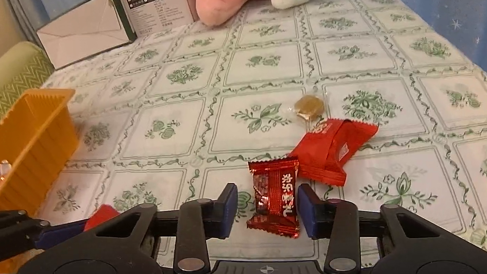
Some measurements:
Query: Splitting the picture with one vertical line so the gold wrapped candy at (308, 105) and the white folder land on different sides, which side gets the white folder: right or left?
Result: Left
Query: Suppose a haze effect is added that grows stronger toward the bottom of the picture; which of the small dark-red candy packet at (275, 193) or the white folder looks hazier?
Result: The small dark-red candy packet
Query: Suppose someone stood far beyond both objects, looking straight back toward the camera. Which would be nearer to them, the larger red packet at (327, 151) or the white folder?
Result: The white folder
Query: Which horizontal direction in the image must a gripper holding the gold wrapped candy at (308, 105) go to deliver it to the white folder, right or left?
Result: Left
